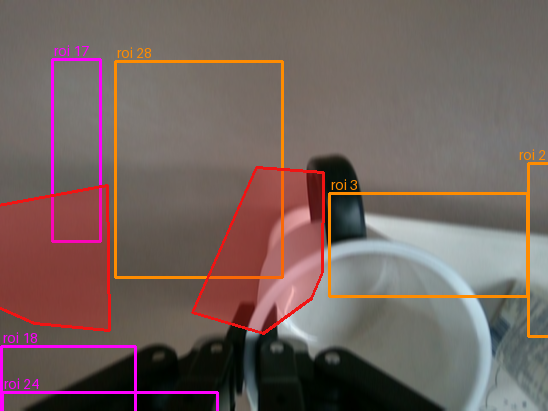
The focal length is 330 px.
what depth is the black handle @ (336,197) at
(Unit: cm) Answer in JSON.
{"value_cm": 12.8}
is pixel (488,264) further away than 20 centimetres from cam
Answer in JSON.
{"value": true}
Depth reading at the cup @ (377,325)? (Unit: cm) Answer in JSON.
{"value_cm": 18.6}
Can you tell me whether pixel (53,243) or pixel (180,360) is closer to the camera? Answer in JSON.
{"value": "pixel (180,360)"}
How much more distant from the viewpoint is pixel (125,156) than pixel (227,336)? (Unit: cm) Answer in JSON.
{"value_cm": 16.7}
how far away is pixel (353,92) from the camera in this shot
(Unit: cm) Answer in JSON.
{"value_cm": 28.1}
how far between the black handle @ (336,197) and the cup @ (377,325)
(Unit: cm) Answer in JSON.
{"value_cm": 9.7}
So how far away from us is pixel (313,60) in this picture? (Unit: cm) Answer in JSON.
{"value_cm": 27.9}
